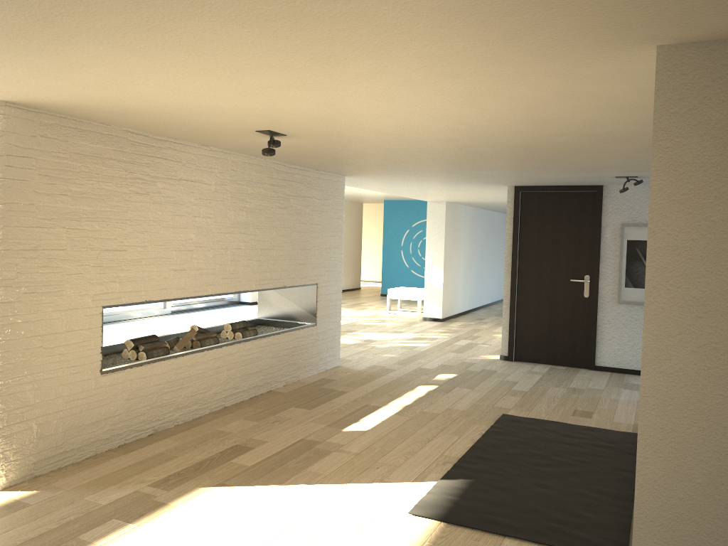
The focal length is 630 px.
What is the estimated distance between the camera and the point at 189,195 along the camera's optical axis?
4.35 metres

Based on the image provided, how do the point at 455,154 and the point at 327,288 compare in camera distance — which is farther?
the point at 327,288

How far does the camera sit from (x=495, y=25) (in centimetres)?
181

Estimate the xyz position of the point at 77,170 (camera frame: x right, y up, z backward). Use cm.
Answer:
(-160, 53, -352)

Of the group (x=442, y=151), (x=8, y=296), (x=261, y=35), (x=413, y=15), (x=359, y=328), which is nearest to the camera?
(x=413, y=15)

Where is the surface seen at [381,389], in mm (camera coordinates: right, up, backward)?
(153, -1099, -5542)

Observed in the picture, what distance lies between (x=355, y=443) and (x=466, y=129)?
2.09m

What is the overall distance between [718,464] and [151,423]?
3354mm

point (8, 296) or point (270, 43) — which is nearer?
point (270, 43)

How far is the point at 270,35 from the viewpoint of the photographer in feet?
6.42

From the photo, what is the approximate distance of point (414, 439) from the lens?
4.20 meters

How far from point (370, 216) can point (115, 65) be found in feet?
53.8

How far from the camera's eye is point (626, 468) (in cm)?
374

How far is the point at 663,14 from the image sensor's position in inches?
66.3

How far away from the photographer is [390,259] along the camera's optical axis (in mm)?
14315

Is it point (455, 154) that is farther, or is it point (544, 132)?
point (455, 154)

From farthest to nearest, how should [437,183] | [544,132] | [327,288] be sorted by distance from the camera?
[437,183] → [327,288] → [544,132]

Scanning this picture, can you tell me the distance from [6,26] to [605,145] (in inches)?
129

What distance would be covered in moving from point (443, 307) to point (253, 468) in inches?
275

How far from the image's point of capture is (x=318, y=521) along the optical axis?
2.95m

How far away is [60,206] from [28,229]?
23 centimetres

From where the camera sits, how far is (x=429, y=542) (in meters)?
2.78

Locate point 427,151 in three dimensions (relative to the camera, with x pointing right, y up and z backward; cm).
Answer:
(45, 80, -446)
